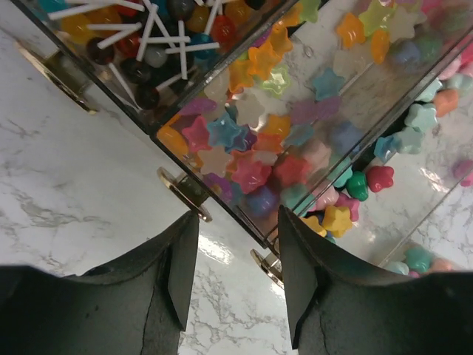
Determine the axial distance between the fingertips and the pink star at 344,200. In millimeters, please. roughly 46 millimeters
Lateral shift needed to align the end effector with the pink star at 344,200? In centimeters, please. 8.0 centimeters to the right
